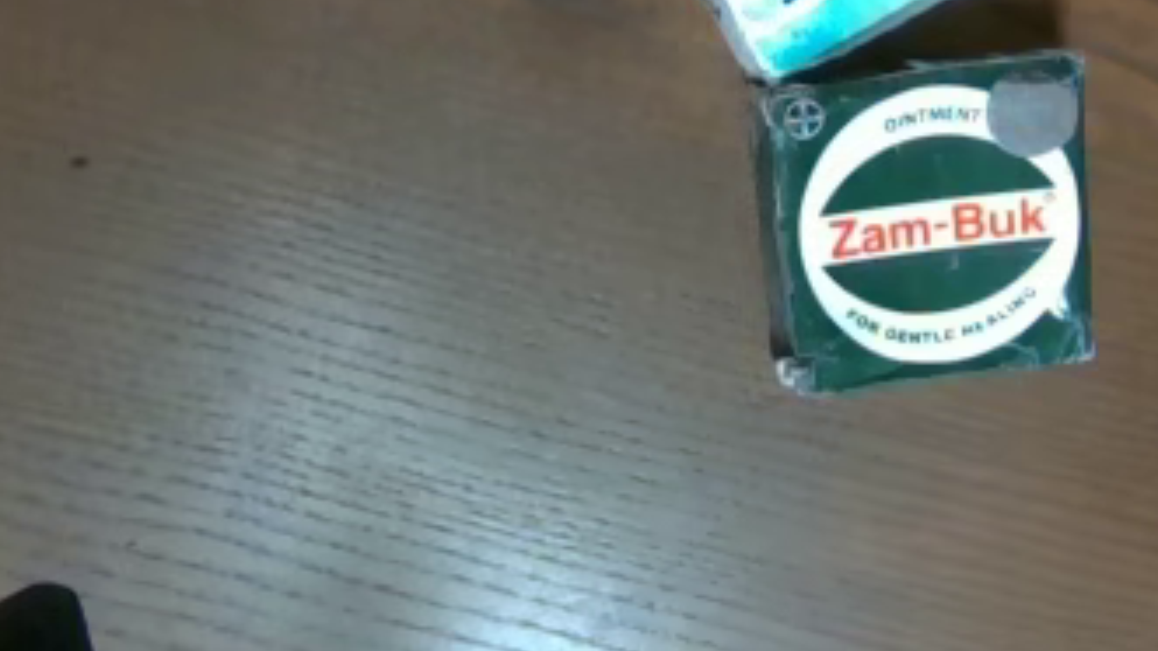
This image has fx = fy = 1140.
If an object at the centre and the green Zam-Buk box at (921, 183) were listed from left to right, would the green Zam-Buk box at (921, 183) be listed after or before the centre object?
After.
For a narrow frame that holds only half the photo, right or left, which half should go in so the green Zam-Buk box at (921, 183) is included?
Right.
